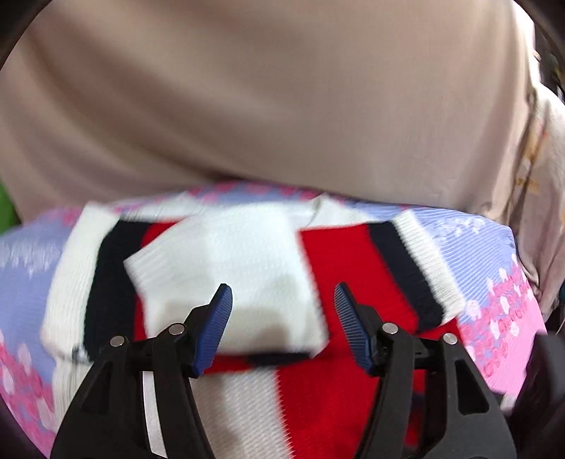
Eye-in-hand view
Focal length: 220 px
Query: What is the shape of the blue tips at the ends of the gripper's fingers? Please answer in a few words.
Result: Tapered with rounded ends
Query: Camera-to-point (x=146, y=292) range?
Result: Roughly 0.165 m
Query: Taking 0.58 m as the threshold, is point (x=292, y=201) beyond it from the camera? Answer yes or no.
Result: No
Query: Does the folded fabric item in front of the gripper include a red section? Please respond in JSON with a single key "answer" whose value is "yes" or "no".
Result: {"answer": "yes"}
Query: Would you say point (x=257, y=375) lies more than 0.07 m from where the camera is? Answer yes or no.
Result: Yes
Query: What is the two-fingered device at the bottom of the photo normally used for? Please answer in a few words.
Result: Grasping and holding objects
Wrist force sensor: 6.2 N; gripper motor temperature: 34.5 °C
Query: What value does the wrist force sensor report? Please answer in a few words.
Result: 6.2 N
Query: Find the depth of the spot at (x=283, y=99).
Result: Roughly 0.172 m
